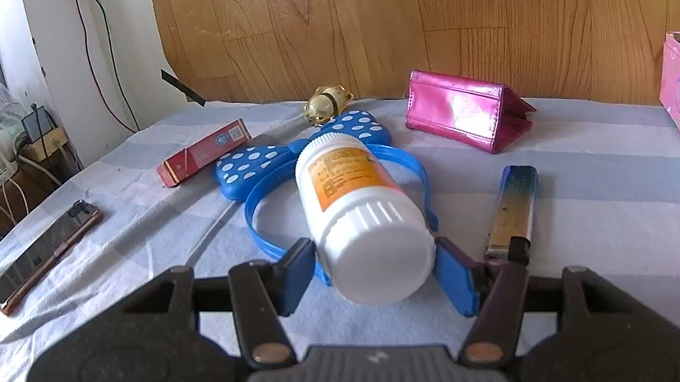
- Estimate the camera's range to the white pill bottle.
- roughly 0.12 meters
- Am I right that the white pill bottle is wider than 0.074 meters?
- no
